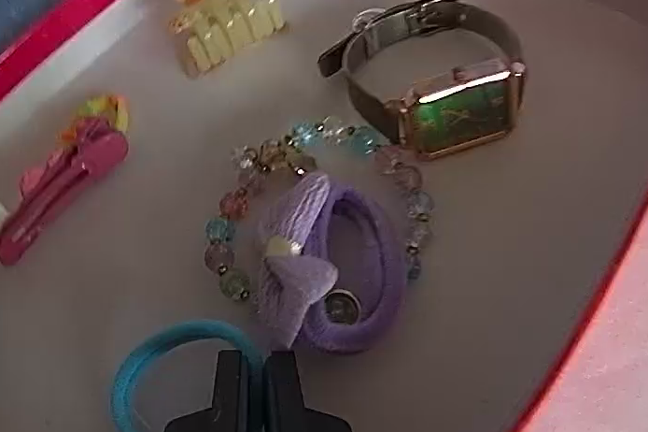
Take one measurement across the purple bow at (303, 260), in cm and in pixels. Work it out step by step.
Real span ~ 1.6 cm
Edges: (261, 258), (330, 262)
Apparent span = sqrt((330 - 261)**2 + (262 - 258)**2) = 69 px
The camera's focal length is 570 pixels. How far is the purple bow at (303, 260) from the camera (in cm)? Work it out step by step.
Depth = focal length * real span / apparent span = 570 * 1.6 / 69 = 13.2 cm
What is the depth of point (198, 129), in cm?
18.0
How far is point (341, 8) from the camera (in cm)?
19.2
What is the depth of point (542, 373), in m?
0.114
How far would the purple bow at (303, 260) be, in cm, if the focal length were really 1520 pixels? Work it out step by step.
Depth = focal length * real span / apparent span = 1520 * 1.6 / 69 = 35.2 cm
